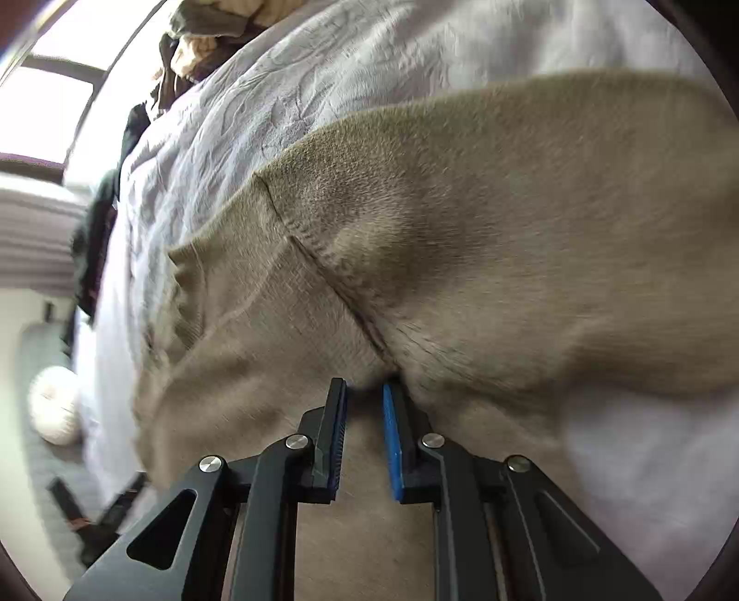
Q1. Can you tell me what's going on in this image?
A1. A two-jawed gripper is held over a brownish knit garment spread out on a light, wrinkled bed cover, with a window and more clothes in the background.

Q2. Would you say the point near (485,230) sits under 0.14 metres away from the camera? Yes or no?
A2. yes

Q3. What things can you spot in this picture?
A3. A tan knit garment, a pale rumpled bed cover, a dark gripper, a pile of clothes, a round white cushion-like object and a window.

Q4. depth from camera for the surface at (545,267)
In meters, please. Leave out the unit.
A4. 0.09

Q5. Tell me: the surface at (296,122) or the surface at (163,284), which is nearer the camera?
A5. surface at (296,122)

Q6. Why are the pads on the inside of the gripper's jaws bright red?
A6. They aren't red; the pads on the inside of the jaws are blue.

